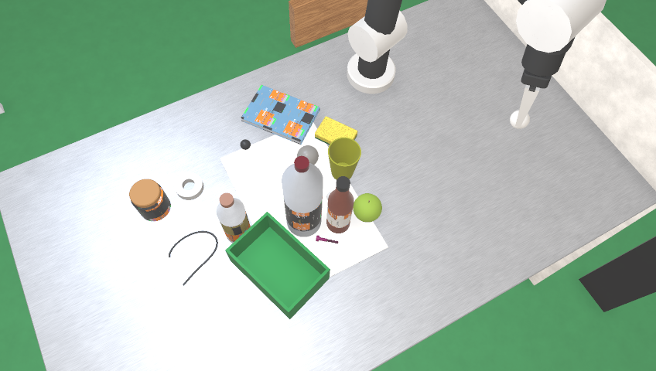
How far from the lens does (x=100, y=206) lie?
1.27 meters

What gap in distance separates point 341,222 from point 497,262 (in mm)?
403

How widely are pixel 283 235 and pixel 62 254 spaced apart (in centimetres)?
54.1

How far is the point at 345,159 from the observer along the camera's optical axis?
1327 millimetres

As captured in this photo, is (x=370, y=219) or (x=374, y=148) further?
(x=374, y=148)

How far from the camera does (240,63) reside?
257.4 cm

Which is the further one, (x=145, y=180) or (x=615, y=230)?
(x=615, y=230)

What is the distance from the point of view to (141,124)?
4.531 feet

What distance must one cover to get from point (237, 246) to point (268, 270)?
101 mm

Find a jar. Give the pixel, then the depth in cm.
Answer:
[149, 199], 117.8 cm

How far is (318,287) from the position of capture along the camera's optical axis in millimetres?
1173

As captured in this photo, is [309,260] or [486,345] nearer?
[309,260]

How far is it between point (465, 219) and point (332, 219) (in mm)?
357

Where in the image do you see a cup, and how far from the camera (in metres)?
(343, 156), 1.317 metres

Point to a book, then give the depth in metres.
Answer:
[281,114], 1.388 metres

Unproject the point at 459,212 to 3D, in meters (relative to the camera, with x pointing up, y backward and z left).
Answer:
(-0.069, -1.294, -0.340)

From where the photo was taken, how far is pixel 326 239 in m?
1.24

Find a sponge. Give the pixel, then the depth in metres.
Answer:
[333, 131], 1.358 metres

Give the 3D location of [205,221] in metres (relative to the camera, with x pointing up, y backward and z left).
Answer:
(-0.091, -1.263, 0.310)

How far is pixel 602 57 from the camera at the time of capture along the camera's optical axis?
1307 millimetres

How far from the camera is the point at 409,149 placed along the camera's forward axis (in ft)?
4.50
